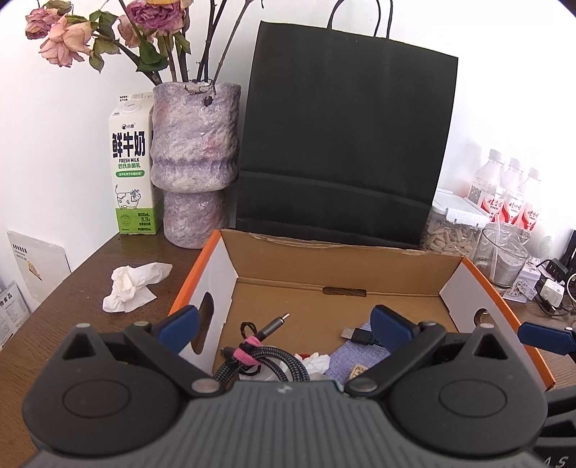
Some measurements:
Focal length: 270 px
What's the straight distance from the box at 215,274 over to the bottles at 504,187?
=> 47.9 cm.
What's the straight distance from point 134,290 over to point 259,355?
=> 17.7 cm.
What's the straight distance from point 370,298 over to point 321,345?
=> 10.8 cm.
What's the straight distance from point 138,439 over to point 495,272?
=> 44.6 cm.
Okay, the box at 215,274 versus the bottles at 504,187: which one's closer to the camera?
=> The box.
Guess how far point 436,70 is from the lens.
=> 23.6 cm.
